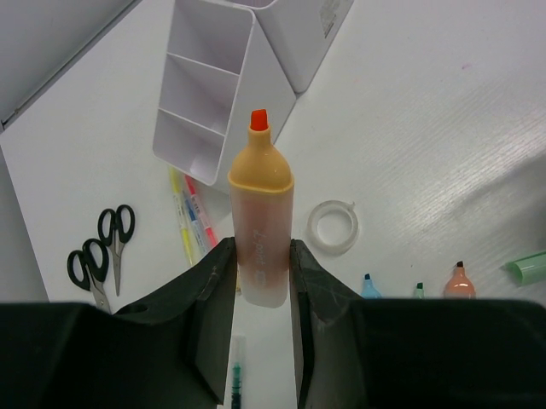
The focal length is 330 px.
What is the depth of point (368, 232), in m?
0.332
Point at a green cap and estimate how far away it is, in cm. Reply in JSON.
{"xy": [527, 270], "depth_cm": 26.8}
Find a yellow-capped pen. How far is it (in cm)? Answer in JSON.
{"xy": [181, 213], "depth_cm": 40.7}
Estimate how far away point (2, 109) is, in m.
0.612
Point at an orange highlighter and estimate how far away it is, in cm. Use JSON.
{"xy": [260, 178], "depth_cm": 11.0}
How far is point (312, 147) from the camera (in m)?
0.372
